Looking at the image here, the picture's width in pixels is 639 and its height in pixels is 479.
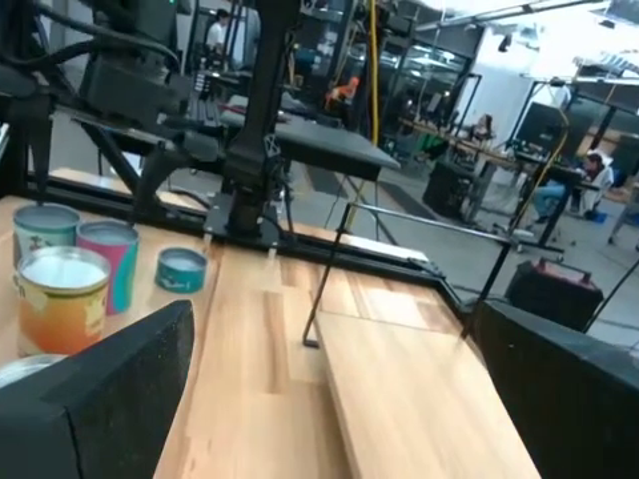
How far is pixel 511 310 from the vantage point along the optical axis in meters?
0.097

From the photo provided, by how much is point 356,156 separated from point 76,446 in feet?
3.583

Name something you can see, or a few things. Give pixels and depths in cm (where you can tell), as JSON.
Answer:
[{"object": "shelf board", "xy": [413, 398], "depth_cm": 40.8}, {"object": "black upright leg", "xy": [320, 289]}]

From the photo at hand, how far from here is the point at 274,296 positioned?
60.1cm

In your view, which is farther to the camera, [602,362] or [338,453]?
[338,453]

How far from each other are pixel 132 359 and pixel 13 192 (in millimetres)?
725

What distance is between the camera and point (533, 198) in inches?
166.28

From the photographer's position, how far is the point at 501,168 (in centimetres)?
466.2

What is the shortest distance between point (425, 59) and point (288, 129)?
430.5cm

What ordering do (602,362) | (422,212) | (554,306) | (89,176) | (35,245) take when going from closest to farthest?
1. (602,362)
2. (35,245)
3. (89,176)
4. (554,306)
5. (422,212)

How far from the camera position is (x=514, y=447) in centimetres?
38.6

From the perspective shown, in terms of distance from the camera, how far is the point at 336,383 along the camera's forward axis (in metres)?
0.396

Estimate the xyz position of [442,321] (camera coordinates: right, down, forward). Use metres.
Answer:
(0.192, 0.128, 0.681)

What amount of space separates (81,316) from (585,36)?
5.572 meters

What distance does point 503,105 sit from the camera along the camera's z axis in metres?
4.927

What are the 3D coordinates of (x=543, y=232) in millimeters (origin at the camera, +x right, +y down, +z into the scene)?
(2144, -70, 4205)

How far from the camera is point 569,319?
2.740m
